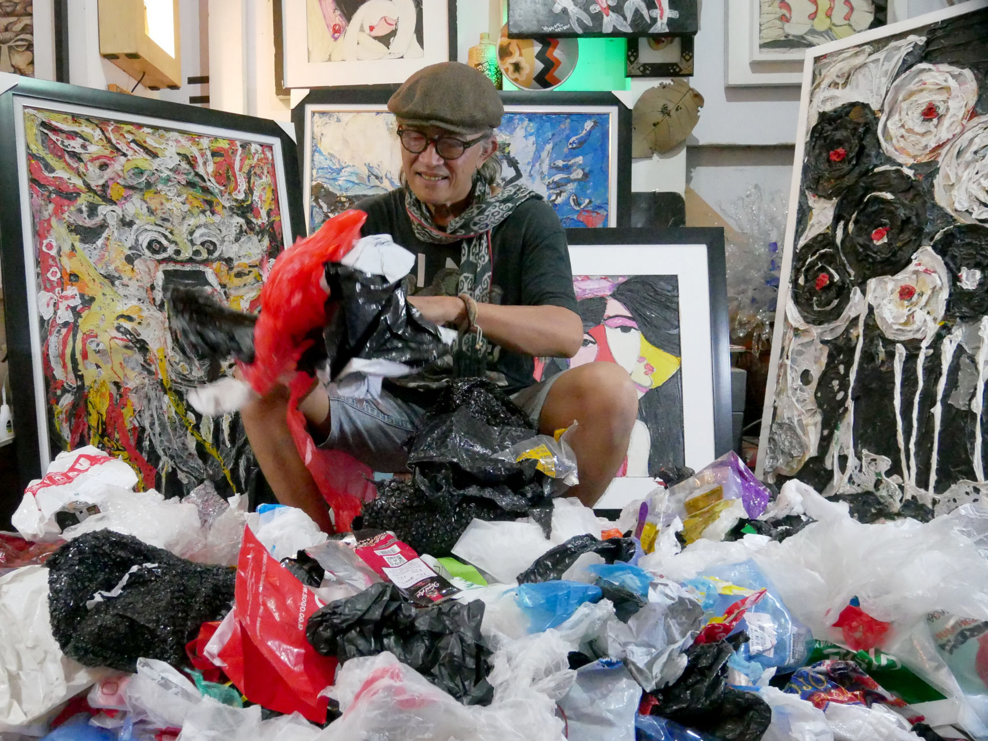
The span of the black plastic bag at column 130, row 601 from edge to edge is 0.24 m.
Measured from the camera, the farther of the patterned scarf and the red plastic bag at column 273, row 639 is the patterned scarf.
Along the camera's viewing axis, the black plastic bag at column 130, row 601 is 1.25 m out.
